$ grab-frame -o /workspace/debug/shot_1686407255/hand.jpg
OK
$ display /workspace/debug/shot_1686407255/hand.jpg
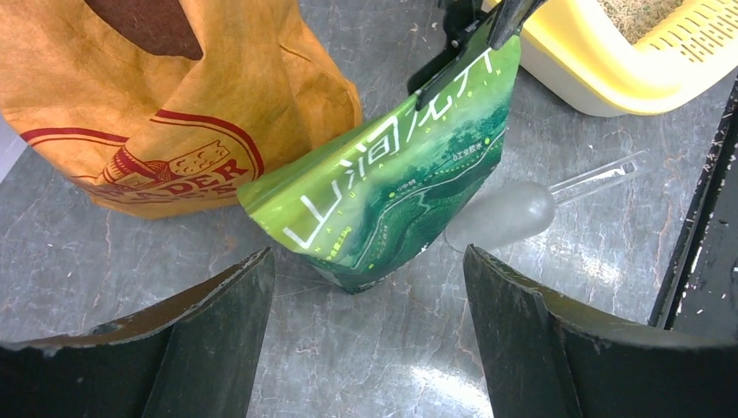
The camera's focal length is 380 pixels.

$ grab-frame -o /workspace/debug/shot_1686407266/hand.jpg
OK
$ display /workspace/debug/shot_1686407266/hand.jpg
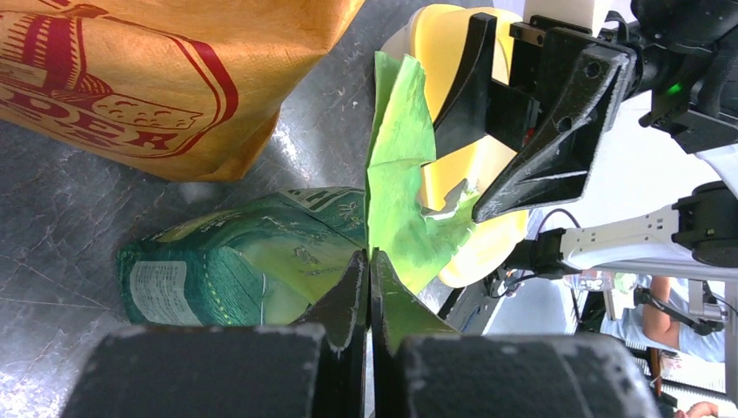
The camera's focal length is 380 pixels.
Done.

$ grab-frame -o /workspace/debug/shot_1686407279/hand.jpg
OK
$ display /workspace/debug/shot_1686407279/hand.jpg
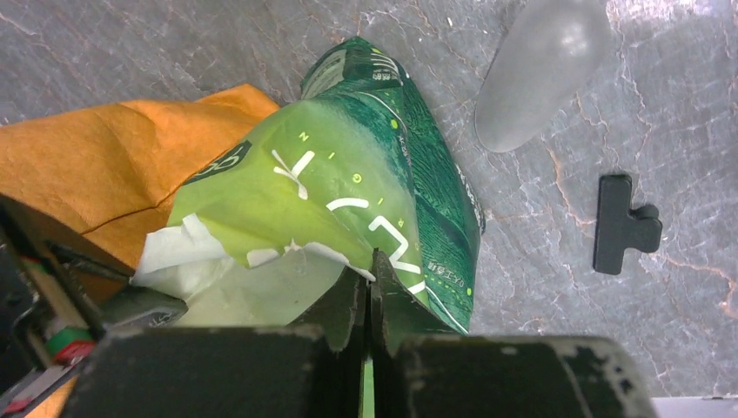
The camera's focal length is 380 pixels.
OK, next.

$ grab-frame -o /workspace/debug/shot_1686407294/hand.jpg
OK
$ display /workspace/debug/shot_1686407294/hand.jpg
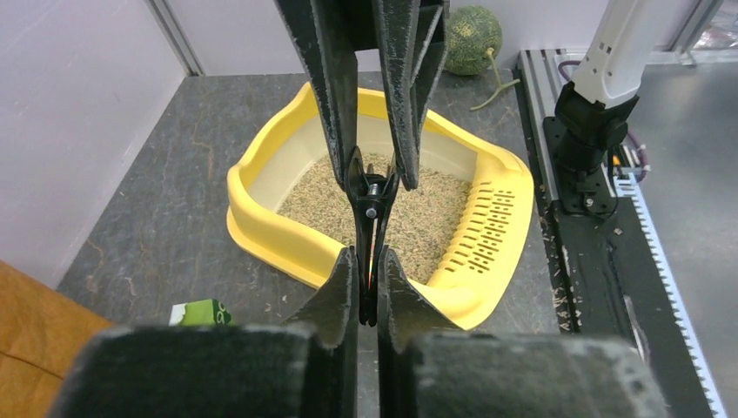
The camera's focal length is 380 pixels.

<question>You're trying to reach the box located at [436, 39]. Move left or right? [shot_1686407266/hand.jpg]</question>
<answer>right</answer>
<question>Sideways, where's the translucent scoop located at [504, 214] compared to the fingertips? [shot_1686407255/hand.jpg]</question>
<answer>5.5in right</answer>
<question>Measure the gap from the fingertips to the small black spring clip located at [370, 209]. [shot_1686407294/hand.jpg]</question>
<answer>0.7in</answer>
